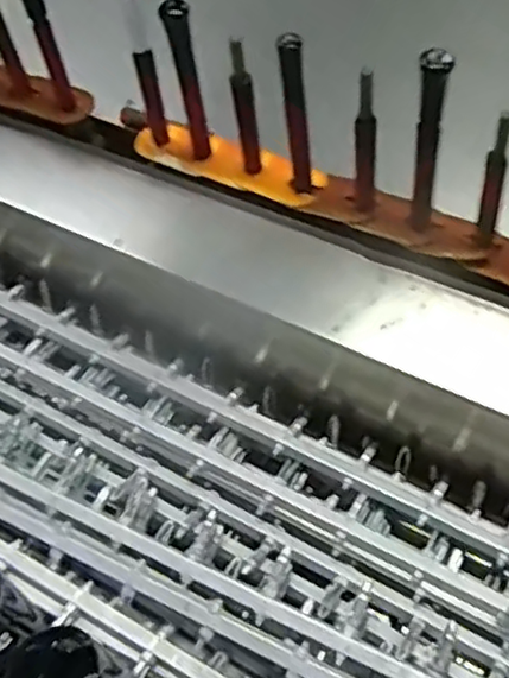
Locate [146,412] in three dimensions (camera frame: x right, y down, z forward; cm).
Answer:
(-9.3, 6.4, 69.5)

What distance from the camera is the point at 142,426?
681 millimetres

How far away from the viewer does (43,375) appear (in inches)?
29.11

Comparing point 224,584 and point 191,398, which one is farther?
point 191,398

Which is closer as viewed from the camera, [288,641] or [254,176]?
[288,641]

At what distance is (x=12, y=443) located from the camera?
2.287 feet

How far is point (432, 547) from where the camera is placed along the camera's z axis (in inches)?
23.55

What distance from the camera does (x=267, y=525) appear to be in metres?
0.649

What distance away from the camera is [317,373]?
0.682m

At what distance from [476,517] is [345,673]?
0.158 metres

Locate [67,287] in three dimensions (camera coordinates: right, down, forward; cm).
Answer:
(-18.8, -5.2, 80.3)

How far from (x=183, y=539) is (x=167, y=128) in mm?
350

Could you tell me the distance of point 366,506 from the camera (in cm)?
62.8

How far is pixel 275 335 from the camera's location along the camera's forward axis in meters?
0.718

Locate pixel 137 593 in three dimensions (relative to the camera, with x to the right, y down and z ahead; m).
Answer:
(-0.087, 0.190, 0.602)

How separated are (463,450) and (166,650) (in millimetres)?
277

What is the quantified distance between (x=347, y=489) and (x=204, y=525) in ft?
0.381

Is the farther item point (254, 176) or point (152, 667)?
point (254, 176)

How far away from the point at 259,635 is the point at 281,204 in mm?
330

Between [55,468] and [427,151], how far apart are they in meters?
0.401

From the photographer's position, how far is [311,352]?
0.702 m
